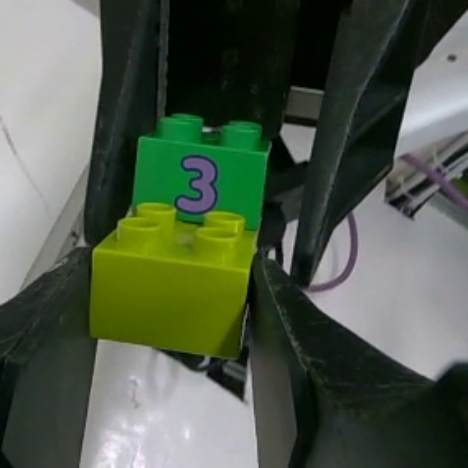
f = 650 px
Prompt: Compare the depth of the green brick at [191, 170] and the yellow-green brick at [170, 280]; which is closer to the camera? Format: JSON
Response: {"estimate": "yellow-green brick"}

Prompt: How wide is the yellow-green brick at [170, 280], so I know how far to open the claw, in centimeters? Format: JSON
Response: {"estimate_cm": 3.1}

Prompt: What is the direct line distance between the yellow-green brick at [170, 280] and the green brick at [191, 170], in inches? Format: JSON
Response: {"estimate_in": 1.4}

